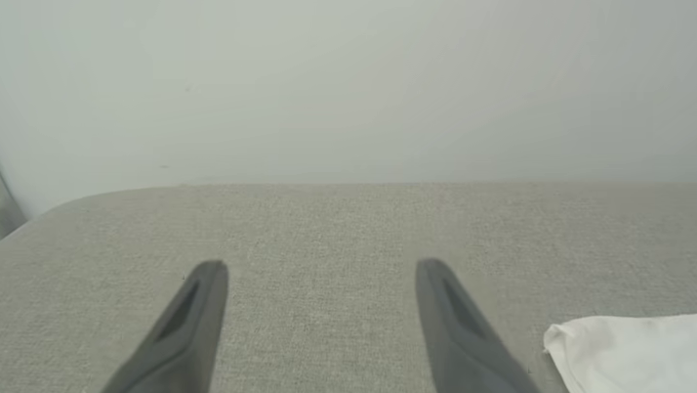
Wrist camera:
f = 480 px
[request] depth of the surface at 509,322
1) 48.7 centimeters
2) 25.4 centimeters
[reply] 2)
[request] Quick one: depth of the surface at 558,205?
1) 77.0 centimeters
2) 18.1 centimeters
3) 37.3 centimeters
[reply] 3)
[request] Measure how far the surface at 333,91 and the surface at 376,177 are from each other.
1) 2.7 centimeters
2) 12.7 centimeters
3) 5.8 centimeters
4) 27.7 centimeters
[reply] 2)
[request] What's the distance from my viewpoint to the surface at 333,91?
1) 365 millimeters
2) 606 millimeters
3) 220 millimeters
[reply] 2)
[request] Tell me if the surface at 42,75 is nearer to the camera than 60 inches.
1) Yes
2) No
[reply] 1)
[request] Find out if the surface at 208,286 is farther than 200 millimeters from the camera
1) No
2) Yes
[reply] 1)
